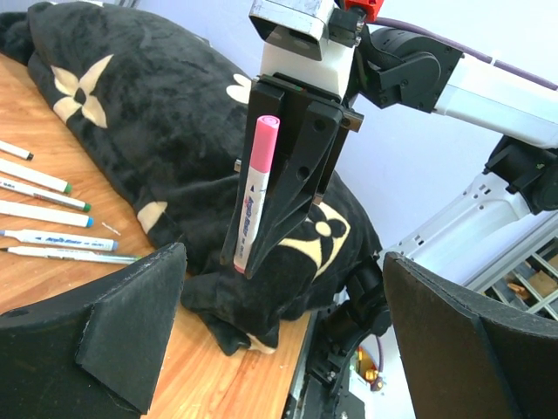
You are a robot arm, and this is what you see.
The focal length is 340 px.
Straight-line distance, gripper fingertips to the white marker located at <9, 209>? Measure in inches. 13.2
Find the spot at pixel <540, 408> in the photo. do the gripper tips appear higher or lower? higher
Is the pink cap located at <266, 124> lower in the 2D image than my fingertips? no
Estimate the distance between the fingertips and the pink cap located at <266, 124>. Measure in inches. 2.8
